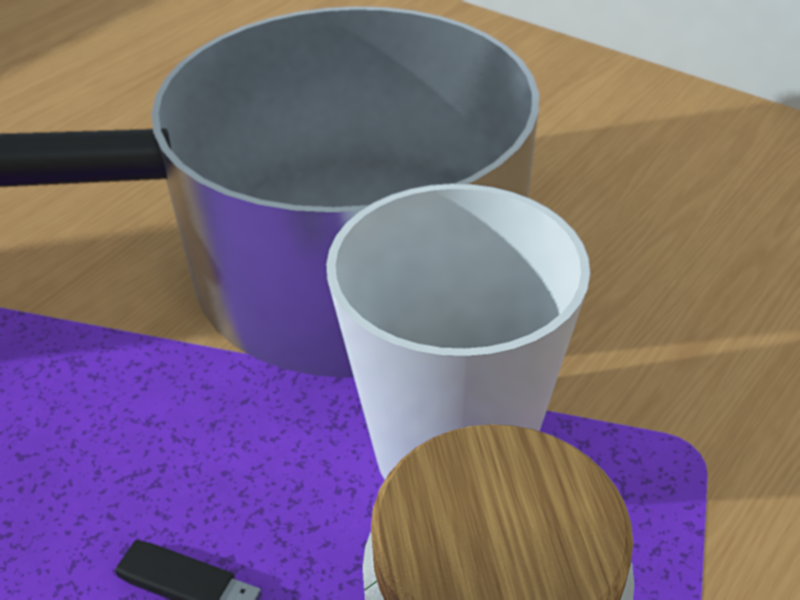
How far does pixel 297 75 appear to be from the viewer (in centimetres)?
50.8

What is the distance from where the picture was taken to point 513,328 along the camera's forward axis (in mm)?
388

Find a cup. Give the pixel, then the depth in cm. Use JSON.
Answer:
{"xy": [459, 298], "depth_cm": 39.2}

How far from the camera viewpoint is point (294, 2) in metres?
0.709

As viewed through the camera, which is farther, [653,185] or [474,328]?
[653,185]

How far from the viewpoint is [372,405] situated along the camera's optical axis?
348mm

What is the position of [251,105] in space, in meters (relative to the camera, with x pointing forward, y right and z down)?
(0.503, -0.077, -0.101)

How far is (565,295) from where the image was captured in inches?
13.66

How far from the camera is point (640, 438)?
1.331 ft

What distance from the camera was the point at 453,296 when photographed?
1.285ft

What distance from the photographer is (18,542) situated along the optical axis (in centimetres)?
37.4

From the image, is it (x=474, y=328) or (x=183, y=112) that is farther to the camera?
(x=183, y=112)

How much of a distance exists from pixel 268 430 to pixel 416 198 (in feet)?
0.402

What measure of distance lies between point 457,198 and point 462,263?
0.096 feet

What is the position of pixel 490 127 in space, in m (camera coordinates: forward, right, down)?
(0.491, 0.046, -0.087)

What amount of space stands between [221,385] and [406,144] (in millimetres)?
182

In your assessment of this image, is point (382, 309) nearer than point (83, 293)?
Yes

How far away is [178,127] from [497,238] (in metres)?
0.174
